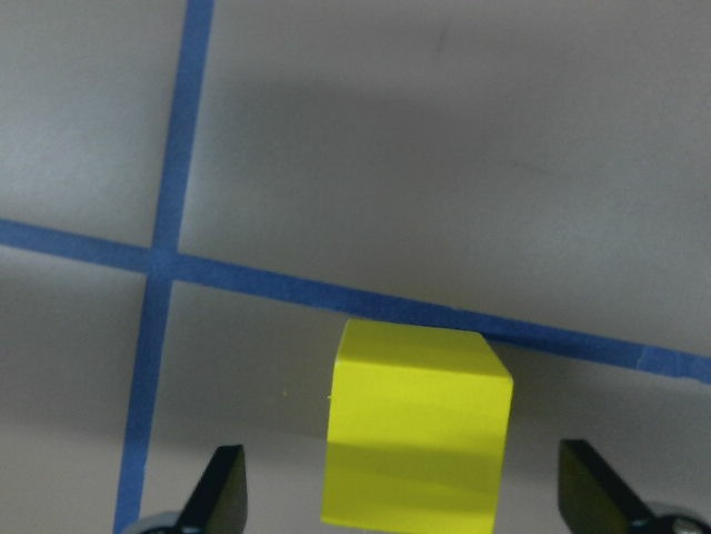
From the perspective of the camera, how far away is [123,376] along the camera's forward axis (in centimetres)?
20.3

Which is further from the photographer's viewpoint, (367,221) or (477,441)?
(367,221)

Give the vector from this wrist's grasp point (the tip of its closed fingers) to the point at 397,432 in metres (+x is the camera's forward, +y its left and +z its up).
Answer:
(-0.013, 0.001, 0.011)

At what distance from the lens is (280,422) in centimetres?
20.2

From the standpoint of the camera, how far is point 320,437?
0.202 metres

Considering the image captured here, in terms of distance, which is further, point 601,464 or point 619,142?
point 619,142

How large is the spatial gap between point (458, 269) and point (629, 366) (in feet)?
0.245

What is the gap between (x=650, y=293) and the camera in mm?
190

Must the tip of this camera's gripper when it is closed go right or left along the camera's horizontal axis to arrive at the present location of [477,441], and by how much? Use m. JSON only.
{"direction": "right", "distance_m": 0.021}

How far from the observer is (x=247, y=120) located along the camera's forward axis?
18.9 centimetres

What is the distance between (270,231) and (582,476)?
0.129m

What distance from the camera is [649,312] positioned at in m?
0.191

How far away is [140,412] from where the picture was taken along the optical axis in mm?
204

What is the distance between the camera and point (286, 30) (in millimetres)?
184

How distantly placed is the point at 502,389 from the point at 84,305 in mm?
158

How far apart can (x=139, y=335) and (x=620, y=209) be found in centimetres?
18.8

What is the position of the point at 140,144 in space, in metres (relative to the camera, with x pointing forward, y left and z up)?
(0.192, 0.082, 0.045)

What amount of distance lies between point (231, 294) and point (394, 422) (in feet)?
0.277

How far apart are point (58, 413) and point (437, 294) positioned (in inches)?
6.21

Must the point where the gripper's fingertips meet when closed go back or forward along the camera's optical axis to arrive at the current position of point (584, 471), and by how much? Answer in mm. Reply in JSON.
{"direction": "back", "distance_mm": 33}

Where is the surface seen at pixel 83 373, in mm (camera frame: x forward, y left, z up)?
(203, 109, -42)

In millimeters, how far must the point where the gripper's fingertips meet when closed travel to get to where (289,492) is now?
68

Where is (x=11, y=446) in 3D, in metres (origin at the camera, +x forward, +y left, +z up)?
(0.207, 0.141, -0.073)

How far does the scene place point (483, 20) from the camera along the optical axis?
18.1 centimetres
